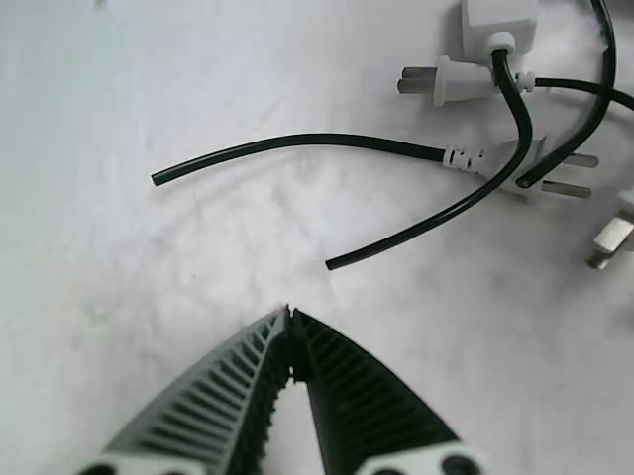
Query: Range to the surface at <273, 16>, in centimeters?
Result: roughly 19.5 cm
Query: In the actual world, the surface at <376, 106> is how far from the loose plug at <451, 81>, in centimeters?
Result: roughly 2.8 cm
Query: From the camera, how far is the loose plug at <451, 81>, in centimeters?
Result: roughly 16.5 cm
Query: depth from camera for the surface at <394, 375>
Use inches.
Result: roughly 4.1 in
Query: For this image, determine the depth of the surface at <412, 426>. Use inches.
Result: roughly 3.5 in
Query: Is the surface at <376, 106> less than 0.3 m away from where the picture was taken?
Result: yep
